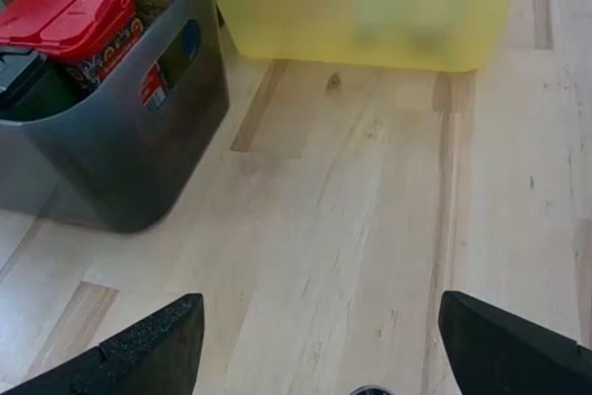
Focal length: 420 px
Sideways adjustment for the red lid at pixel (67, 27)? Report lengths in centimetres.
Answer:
Left 10.2 cm
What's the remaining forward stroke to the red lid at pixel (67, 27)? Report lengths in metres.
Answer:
0.096 m
